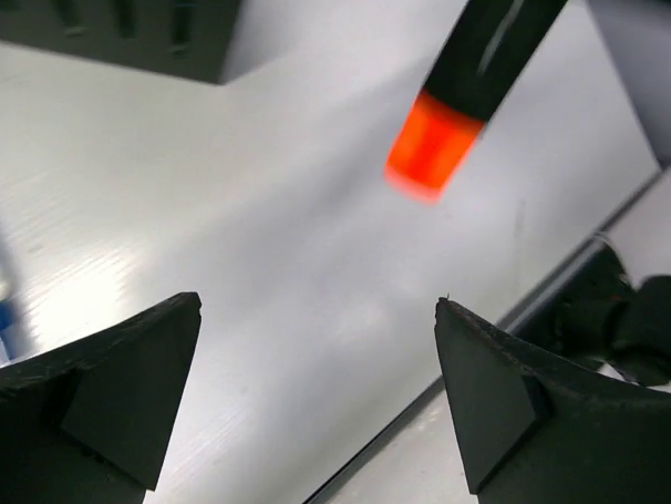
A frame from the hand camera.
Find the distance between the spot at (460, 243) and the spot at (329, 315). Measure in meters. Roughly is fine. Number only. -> 0.15
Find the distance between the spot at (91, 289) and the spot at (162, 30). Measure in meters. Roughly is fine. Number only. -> 0.18
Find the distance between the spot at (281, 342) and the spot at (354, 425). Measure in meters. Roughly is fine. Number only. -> 0.10
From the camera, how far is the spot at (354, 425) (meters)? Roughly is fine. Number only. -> 0.37
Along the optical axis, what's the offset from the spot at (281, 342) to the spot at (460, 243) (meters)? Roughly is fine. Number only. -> 0.07
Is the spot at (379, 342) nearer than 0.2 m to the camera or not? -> No
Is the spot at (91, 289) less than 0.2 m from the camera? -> No
